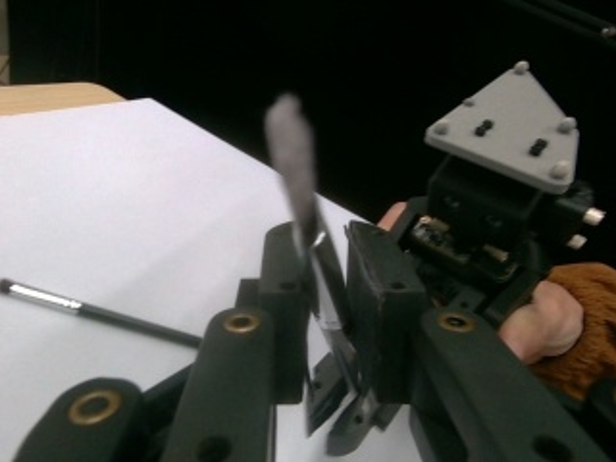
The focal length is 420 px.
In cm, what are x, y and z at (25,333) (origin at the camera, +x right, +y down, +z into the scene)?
(-15.9, 5.8, 22.6)

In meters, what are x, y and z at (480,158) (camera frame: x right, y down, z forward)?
(0.066, -0.028, 0.164)

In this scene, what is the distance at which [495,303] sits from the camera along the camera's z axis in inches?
7.23

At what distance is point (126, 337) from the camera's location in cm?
25.0

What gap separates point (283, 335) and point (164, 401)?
0.02 metres

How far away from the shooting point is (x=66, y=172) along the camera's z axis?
359 millimetres

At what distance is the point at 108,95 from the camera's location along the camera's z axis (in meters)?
0.57

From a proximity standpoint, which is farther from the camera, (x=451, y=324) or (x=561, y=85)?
(x=561, y=85)

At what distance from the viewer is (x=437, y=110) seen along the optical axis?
0.86 metres

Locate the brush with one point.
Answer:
(297, 181)

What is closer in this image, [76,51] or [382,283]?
[382,283]

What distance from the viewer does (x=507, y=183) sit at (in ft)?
0.57

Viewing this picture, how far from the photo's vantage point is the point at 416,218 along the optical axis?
0.22m

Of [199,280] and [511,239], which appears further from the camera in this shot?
[199,280]

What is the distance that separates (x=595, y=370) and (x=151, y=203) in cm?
35.5

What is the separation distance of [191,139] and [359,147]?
0.52 metres

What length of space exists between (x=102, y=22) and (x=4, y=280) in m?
1.30

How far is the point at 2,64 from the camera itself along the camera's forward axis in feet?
5.44
